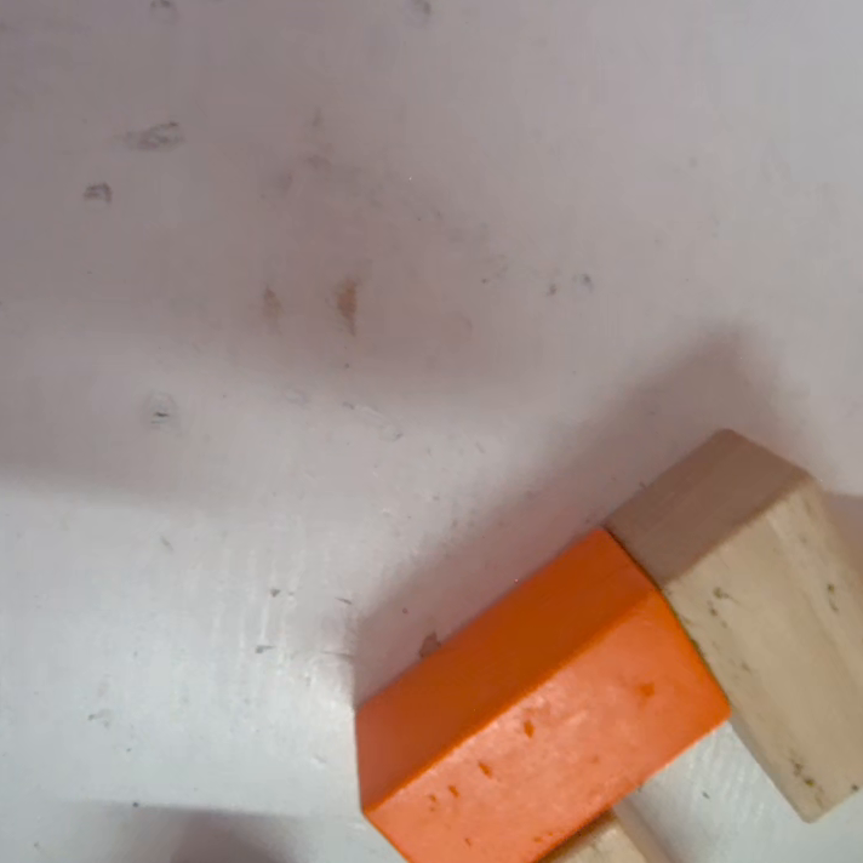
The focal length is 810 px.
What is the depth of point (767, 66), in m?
0.131
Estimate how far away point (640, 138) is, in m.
0.132
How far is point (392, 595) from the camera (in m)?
0.152
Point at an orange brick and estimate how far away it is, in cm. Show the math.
Location: (508, 738)
Edges: (384, 833), (673, 614)
Span in the image = sqrt((673 - 384)^2 + (833 - 614)^2) = 363 px
True span ≈ 5.8 cm
Depth = focal length * true span / span in the image = 810 * 5.8 / 363 = 12.9 cm
